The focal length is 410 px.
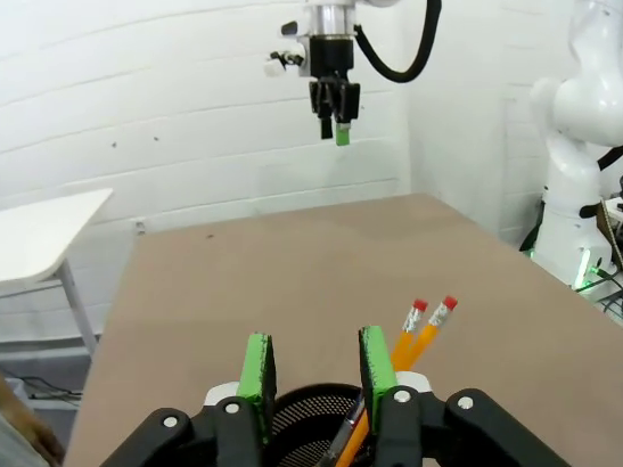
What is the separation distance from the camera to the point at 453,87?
5.541 ft

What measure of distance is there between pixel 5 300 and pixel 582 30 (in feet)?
7.688

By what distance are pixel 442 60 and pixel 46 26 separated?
1670mm

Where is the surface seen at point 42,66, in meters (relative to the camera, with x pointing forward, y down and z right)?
(1.317, -0.678, -1.074)

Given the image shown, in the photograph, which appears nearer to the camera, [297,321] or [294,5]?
[297,321]

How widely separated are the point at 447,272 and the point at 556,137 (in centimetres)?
35.6

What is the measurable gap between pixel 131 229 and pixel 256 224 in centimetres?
114.3

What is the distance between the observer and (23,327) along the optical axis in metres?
1.694

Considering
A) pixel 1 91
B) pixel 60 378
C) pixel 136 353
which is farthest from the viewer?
pixel 60 378

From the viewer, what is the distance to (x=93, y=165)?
152.7 cm

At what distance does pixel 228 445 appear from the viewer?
0.090m

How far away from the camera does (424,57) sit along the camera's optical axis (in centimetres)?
55.5

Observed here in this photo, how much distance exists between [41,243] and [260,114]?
1047 millimetres

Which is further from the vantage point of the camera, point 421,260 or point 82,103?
point 82,103

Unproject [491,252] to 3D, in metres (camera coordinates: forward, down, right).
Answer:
(0.584, 0.028, 0.272)

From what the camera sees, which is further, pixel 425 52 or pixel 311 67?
pixel 311 67

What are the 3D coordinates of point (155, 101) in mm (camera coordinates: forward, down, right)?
(1491, -520, -611)

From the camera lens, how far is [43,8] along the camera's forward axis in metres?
1.224

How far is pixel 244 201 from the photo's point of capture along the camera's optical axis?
172.6cm

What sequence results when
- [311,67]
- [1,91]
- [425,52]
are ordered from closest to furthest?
[425,52]
[311,67]
[1,91]

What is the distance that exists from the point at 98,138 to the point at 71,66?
32.4cm

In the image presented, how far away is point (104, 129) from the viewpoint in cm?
148.3

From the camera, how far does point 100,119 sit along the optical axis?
1465 mm
